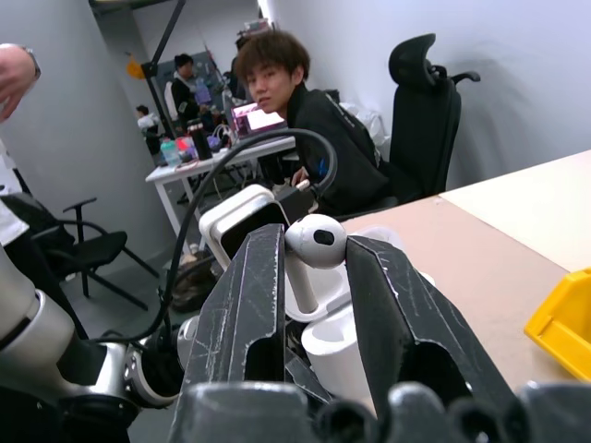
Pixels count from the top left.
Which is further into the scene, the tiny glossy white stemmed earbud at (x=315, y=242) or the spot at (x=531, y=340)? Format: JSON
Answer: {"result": "spot at (x=531, y=340)"}
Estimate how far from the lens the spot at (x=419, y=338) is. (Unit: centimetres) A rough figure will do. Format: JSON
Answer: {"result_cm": 6}
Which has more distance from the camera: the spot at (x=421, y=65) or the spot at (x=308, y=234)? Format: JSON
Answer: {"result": "spot at (x=421, y=65)"}
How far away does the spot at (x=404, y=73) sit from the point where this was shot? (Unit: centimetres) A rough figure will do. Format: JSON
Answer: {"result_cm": 117}
